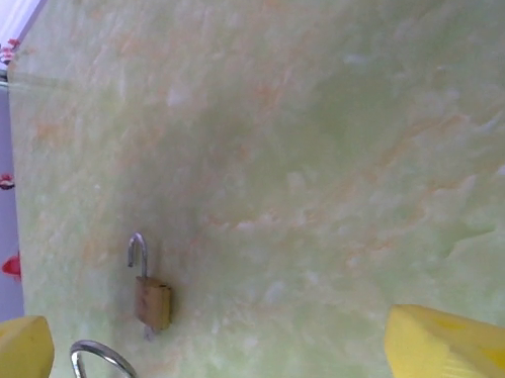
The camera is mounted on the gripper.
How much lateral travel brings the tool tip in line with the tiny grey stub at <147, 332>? 6.4 cm left.
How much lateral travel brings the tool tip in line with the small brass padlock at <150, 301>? 5.7 cm left.
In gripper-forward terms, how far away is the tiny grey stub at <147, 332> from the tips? 22.4 cm.
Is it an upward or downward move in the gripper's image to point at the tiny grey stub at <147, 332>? Down.
